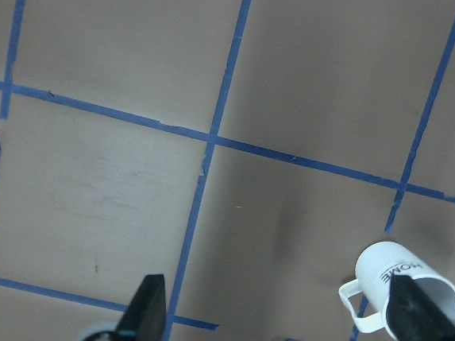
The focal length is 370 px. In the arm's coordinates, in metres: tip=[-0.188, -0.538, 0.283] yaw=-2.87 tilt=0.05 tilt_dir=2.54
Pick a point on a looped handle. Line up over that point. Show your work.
Looped handle: pixel (369, 324)
Spot straight below the gripper: (248, 164)
Offset right in the picture ≈ 0.124 m
Offset up in the picture ≈ -0.160 m
Picture right, in the arm's axes = (cos(yaw), sin(yaw)) = (cos(-2.87), sin(-2.87)) = (-0.963, -0.268)
Picture up, in the arm's axes = (-sin(yaw), cos(yaw)) = (0.268, -0.963)
Move = offset right * picture right + offset up * picture up = 0.124 * (-0.963, -0.268) + (-0.160) * (0.268, -0.963) = (-0.162, 0.121) m
Goal = tip + move = (-0.188, -0.538) + (-0.162, 0.121) = (-0.350, -0.417) m
Length of the move = sqrt((-0.162)^2 + 0.121^2) = 0.202 m
Lined up before moving (within 0.02 m)? 0.202 >= 0.02, so no
